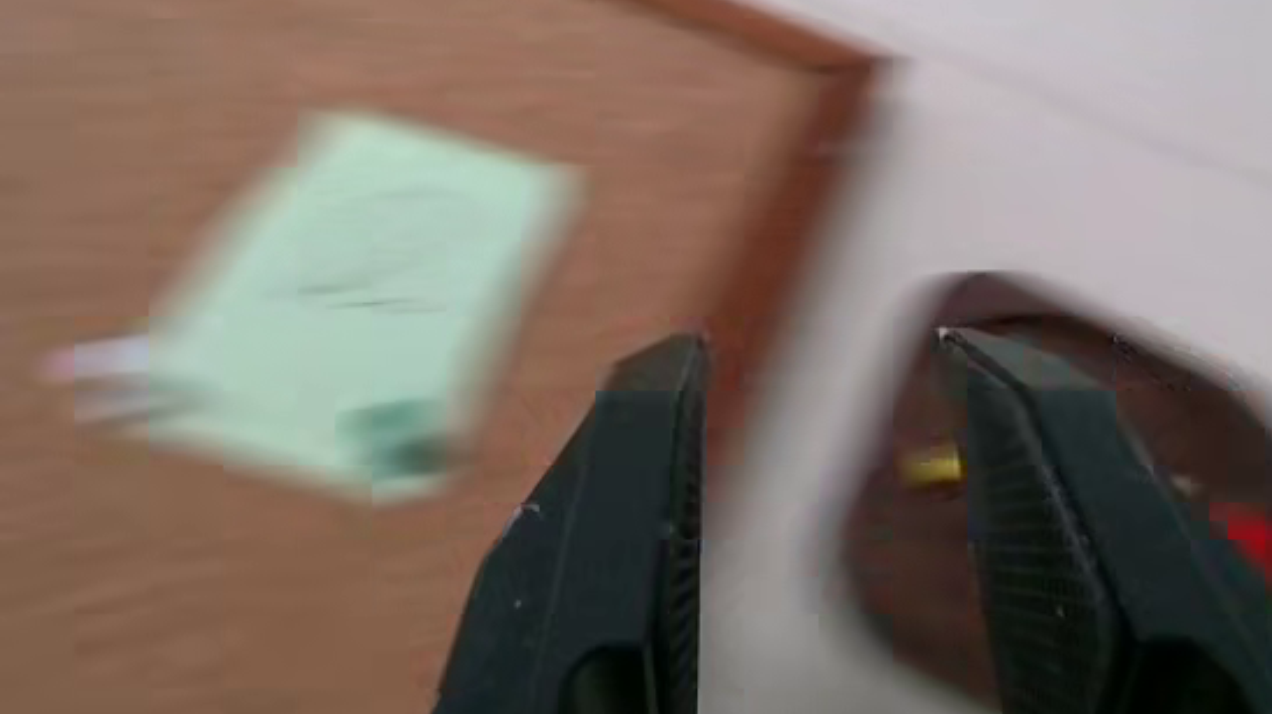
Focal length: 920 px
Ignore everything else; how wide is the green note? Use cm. 5.6 cm
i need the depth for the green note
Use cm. 15.3 cm
